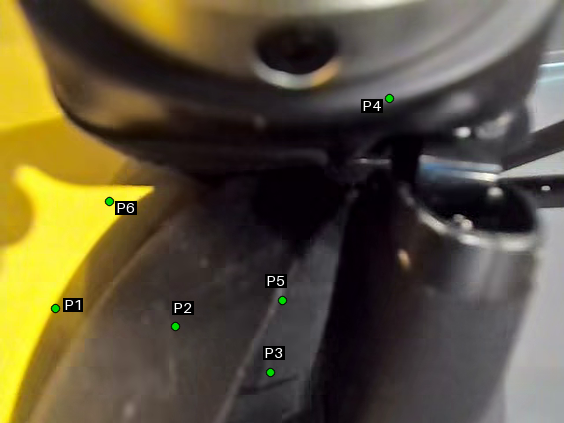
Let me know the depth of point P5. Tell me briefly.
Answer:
I'd estimate 6.7 centimetres.
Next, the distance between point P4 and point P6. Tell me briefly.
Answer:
Close to 7.7 centimetres.
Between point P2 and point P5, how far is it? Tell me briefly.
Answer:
Roughly 2.5 centimetres.
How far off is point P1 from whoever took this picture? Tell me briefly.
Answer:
7.4 centimetres from the camera.
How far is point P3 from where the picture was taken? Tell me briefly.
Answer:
Around 6.9 centimetres.
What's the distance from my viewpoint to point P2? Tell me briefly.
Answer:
I'd say 5.8 centimetres.
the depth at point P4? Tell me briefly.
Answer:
About 4.4 centimetres.
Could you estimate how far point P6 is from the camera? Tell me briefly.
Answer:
Estimated at 7.5 centimetres.
